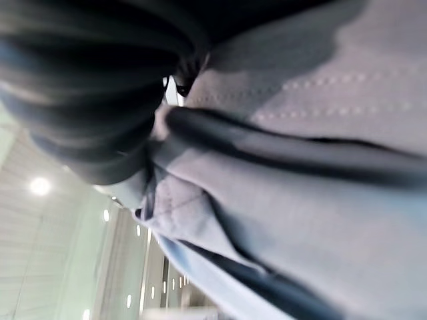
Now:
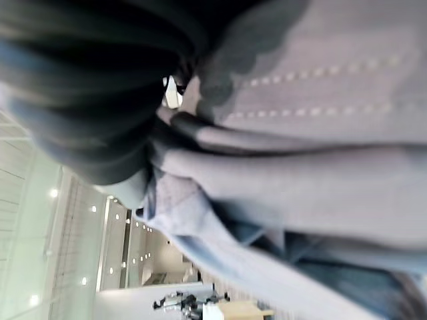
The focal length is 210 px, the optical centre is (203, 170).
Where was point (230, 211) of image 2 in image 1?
on the gripper
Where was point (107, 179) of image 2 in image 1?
on the gripper
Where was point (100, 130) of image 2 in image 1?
on the gripper
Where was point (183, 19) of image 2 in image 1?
on the gripper
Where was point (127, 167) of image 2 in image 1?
on the gripper
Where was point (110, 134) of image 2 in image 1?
on the gripper
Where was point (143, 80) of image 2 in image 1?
on the gripper
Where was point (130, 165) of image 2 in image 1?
on the gripper
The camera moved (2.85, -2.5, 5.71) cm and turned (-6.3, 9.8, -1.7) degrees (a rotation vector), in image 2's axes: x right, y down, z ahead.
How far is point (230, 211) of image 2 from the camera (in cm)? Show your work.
In image 1: it moves with the camera, so can't triangulate
Depth ≈ 9.1 cm
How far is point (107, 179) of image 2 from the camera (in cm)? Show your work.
In image 1: it moves with the camera, so can't triangulate
Depth ≈ 9.7 cm
